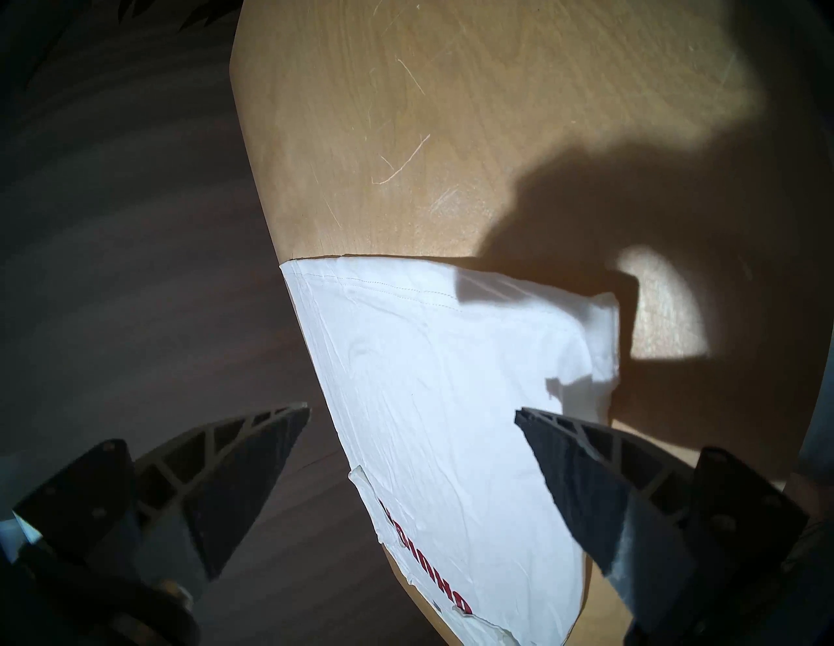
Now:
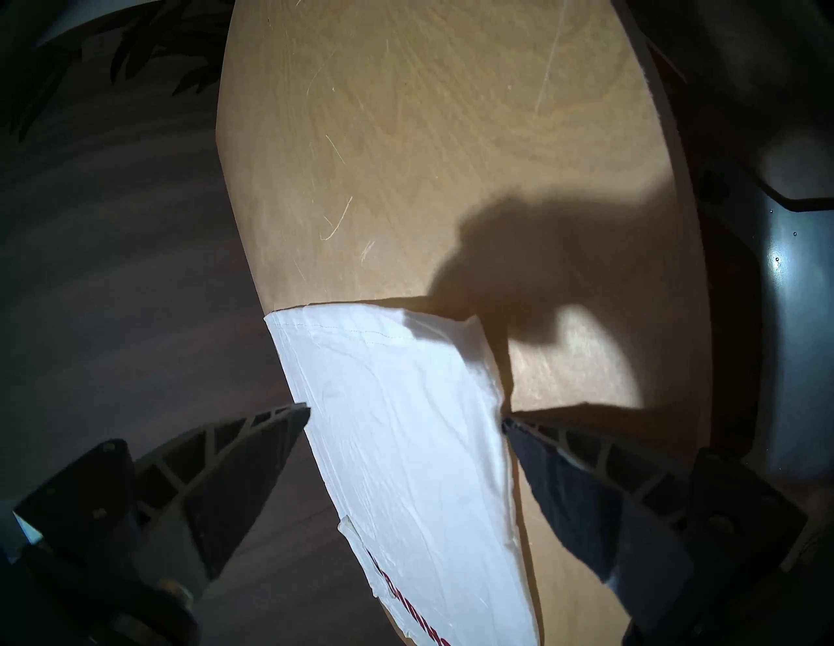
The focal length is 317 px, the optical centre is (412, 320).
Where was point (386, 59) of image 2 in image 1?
out of view
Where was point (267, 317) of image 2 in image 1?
[284, 265]
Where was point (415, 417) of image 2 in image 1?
[478, 386]
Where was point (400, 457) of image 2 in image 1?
[445, 422]
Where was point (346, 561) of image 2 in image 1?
[347, 504]
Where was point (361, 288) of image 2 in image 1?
[425, 243]
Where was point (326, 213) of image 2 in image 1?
[385, 153]
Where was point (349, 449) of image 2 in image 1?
[375, 405]
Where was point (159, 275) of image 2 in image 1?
[162, 218]
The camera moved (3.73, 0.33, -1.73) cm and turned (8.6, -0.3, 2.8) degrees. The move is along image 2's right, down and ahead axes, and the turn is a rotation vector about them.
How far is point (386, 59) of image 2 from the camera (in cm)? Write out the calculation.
In image 1: out of view, so can't triangulate
Depth ≈ 11.1 cm
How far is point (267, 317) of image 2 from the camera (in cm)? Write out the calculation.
In image 1: (284, 265)
Lens distortion: small
With the camera's turn undone = (284, 265) rotated by (-8.6, 0.3, -2.8) degrees = (286, 319)
Disparity in x = 286 − 267 = 19 px
Pixels from centre = 286 − 412 = -126 px
Depth = (focal length × move right − pixels from centre × move ahead) ÷ disparity = (317 × 3.73 − (-126) × (-1.73)) ÷ 19 = (1182.41 − 217.98) ÷ 19 = 964.43 ÷ 19 = 50.8 cm
